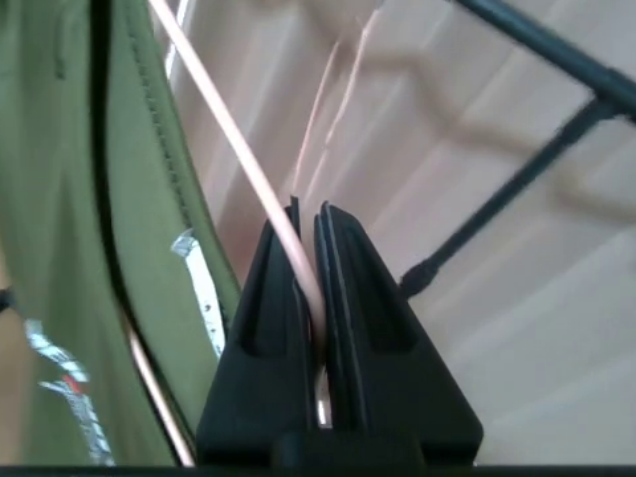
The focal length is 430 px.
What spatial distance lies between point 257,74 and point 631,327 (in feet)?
2.669

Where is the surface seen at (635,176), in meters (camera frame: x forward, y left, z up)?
(0.649, -0.452, 0.088)

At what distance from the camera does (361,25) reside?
2.081 feet

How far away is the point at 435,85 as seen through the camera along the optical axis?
2.187ft

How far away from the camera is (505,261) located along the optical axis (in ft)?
2.644

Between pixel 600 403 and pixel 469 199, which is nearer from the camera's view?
pixel 469 199

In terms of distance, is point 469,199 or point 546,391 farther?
point 546,391

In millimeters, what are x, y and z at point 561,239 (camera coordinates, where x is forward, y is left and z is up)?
(748, -403, -1)

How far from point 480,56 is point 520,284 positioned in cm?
42.7

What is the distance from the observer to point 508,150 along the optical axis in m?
0.674

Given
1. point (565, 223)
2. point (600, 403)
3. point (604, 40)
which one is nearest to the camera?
point (604, 40)

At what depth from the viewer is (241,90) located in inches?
29.90

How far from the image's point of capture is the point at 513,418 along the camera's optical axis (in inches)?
43.84

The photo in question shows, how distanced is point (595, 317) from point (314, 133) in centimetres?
62.0

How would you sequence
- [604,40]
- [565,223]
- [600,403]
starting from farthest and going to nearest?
1. [600,403]
2. [565,223]
3. [604,40]

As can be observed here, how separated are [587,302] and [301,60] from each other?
26.22 inches

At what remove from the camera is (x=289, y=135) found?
2.602ft

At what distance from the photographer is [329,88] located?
0.711m

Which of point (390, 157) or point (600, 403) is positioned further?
point (600, 403)

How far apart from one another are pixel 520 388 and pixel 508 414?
0.119 metres

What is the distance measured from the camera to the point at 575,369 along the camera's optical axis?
934 millimetres

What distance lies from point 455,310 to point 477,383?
265 millimetres

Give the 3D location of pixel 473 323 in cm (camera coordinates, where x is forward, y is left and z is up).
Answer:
(93.3, -32.5, -18.1)
